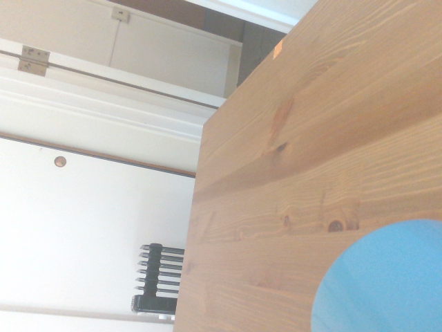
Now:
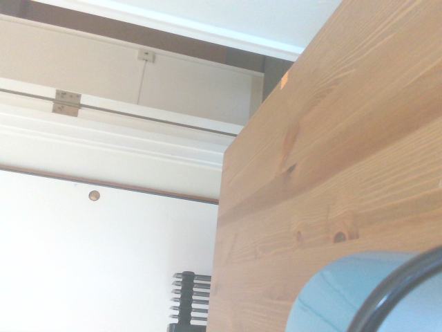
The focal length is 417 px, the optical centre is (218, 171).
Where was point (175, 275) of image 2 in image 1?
[142, 247]
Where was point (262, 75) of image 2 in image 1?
[241, 44]
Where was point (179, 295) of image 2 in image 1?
[145, 267]
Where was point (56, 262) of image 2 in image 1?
[19, 228]
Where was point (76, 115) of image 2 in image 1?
[43, 74]
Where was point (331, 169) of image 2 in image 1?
[330, 151]
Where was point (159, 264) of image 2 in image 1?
[127, 234]
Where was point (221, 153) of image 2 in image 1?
[198, 125]
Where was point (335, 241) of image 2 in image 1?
[330, 230]
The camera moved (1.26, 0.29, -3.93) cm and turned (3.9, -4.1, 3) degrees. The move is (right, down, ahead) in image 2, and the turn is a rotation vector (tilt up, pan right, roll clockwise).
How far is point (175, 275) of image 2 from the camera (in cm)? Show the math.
Same point in image 1: (142, 247)
Lens distortion: small
With the camera's turn undone = (142, 247) rotated by (-3.9, 4.1, -3) degrees = (176, 279)
Shift in y = 279 - 275 = 4 px, too small to triangulate
Depth ≈ 206.8 cm
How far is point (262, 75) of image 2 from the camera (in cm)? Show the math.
Same point in image 1: (241, 44)
Lens distortion: small
With the camera's turn undone = (241, 44) rotated by (-3.9, 4.1, -3) degrees = (265, 72)
Shift in x = 265 - 262 = 3 px, too small to triangulate
Depth ≈ 339.5 cm
